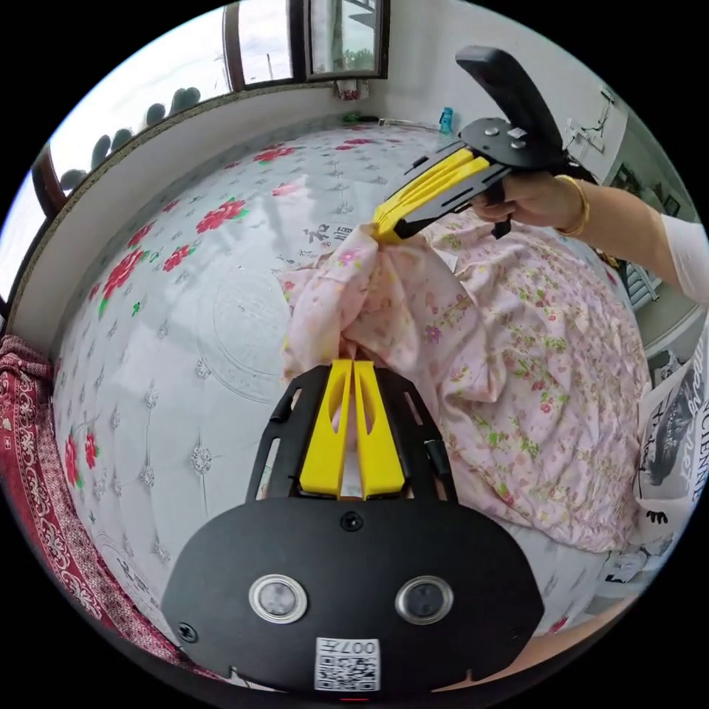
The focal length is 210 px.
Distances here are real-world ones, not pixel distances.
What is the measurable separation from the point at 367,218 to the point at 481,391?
33.7cm

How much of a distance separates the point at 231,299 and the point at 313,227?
18.4 cm

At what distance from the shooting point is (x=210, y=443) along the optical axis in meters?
0.182

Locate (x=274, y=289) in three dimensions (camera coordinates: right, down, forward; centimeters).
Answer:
(-11.2, -9.6, 25.8)

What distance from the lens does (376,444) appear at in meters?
0.074

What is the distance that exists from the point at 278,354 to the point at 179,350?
0.157m

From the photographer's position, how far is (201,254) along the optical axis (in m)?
0.295

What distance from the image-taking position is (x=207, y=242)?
0.308 metres

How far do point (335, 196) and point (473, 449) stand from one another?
0.484 m

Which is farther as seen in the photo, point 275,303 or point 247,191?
point 247,191

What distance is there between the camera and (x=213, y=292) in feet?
0.851

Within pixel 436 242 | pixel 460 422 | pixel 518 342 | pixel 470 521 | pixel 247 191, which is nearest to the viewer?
pixel 470 521

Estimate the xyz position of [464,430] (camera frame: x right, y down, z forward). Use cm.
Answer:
(9.9, 6.5, 17.1)

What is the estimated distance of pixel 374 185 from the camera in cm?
37.4

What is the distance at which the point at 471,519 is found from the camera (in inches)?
1.73

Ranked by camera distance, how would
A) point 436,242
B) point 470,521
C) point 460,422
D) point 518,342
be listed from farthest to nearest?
point 436,242, point 518,342, point 460,422, point 470,521

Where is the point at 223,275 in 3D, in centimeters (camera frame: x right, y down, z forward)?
(-21.2, -13.6, 27.2)

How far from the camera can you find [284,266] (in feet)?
0.898

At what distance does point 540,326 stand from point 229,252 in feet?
1.700

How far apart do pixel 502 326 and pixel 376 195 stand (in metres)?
0.359

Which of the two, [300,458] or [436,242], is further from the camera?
[436,242]

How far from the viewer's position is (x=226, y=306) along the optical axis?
0.249 meters

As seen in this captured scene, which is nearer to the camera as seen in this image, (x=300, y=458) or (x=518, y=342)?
(x=300, y=458)
